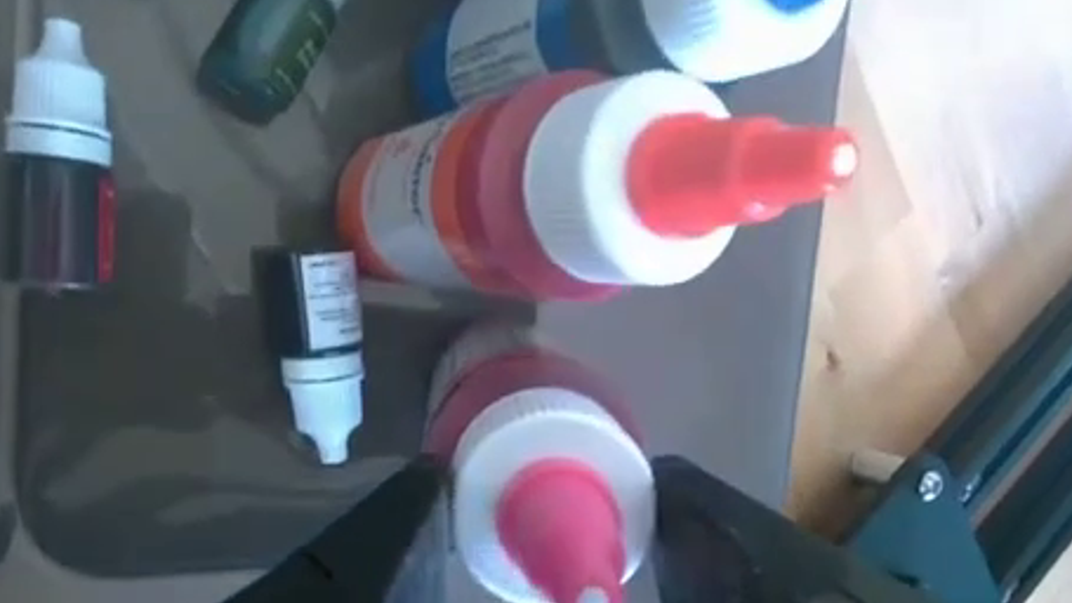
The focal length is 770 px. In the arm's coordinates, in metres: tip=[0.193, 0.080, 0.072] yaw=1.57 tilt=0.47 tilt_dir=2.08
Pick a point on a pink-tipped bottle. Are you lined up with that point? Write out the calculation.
Pink-tipped bottle: pixel (533, 498)
Where the gripper would land: (548, 495)
Error right in the picture ≈ -0.009 m
Error up in the picture ≈ 0.005 m
Picture right, in the arm's axes = (cos(yaw), sin(yaw)) = (cos(1.57), sin(1.57)) = (0.001, 1.000)
Picture up, in the arm's axes = (-sin(yaw), cos(yaw)) = (-1.000, 0.001)
Move = error right × picture right + error up × picture up = -0.009 × (0.001, 1.000) + 0.005 × (-1.000, 0.001) = (-0.005, -0.009) m
New position = tip + move = (0.193, 0.080) + (-0.005, -0.009) = (0.188, 0.071) m
Distance to move = √((-0.005)² + (-0.009)²) = 0.010 m
Lined up (within 0.02 m)? 0.010 < 0.02, so yes
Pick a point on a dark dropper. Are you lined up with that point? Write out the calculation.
Dark dropper: pixel (321, 356)
Where the gripper would land: (548, 495)
Error right in the picture ≈ -0.016 m
Error up in the picture ≈ 0.013 m
Picture right, in the arm's axes = (cos(yaw), sin(yaw)) = (cos(1.57), sin(1.57)) = (0.001, 1.000)
Picture up, in the arm's axes = (-sin(yaw), cos(yaw)) = (-1.000, 0.001)
Move = error right × picture right + error up × picture up = -0.016 × (0.001, 1.000) + 0.013 × (-1.000, 0.001) = (-0.013, -0.016) m
New position = tip + move = (0.193, 0.080) + (-0.013, -0.016) = (0.180, 0.064) m
Distance to move = √((-0.013)² + (-0.016)²) = 0.021 m
Lined up (within 0.02 m)? 0.021 ≥ 0.02, so no
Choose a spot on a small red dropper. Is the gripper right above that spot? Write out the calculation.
Small red dropper: pixel (60, 168)
Where the gripper would land: (548, 495)
Error right in the picture ≈ -0.063 m
Error up in the picture ≈ 0.049 m
Picture right, in the arm's axes = (cos(yaw), sin(yaw)) = (cos(1.57), sin(1.57)) = (0.001, 1.000)
Picture up, in the arm's axes = (-sin(yaw), cos(yaw)) = (-1.000, 0.001)
Move = error right × picture right + error up × picture up = -0.063 × (0.001, 1.000) + 0.049 × (-1.000, 0.001) = (-0.049, -0.063) m
New position = tip + move = (0.193, 0.080) + (-0.049, -0.063) = (0.144, 0.017) m
Distance to move = √((-0.049)² + (-0.063)²) = 0.080 m
Lined up (within 0.02 m)? 0.080 ≥ 0.02, so no
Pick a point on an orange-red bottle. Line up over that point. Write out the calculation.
Orange-red bottle: pixel (545, 180)
Where the gripper would land: (548, 495)
Error right in the picture ≈ -0.003 m
Error up in the picture ≈ 0.043 m
Picture right, in the arm's axes = (cos(yaw), sin(yaw)) = (cos(1.57), sin(1.57)) = (0.001, 1.000)
Picture up, in the arm's axes = (-sin(yaw), cos(yaw)) = (-1.000, 0.001)
Move = error right × picture right + error up × picture up = -0.003 × (0.001, 1.000) + 0.043 × (-1.000, 0.001) = (-0.043, -0.003) m
New position = tip + move = (0.193, 0.080) + (-0.043, -0.003) = (0.150, 0.077) m
Distance to move = √((-0.043)² + (-0.003)²) = 0.043 m
Lined up to begin with (within 0.02 m)? 0.043 ≥ 0.02, so no
